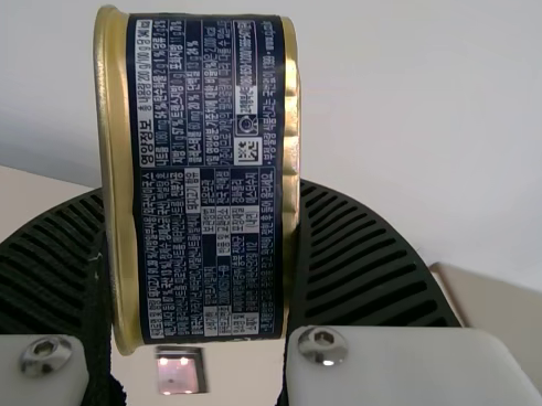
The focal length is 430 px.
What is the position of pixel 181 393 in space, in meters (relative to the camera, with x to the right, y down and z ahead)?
(-0.097, 0.205, 0.463)

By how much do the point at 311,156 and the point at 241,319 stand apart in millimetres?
557

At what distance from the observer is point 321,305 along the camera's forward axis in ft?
0.287

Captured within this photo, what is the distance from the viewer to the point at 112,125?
9.5cm

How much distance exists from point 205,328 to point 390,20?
49.7 centimetres

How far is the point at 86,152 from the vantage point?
20.99 inches

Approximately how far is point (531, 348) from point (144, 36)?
121.5 cm

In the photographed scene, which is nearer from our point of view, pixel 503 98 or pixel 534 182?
pixel 503 98

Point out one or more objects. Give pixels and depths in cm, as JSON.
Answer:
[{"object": "can", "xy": [206, 177], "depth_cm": 10.1}]

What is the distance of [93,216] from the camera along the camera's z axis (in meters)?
0.108

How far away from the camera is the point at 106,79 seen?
9.3 cm

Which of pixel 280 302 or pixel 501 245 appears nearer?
pixel 280 302

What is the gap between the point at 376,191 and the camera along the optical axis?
0.755 meters

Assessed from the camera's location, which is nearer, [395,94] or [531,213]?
[395,94]

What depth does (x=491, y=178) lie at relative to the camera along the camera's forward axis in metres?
0.794

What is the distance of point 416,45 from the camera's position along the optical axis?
547 mm

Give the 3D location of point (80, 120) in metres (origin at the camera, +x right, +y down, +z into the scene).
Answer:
(-0.229, -0.098, 0.496)

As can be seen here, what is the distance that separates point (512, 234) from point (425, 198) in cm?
33.4
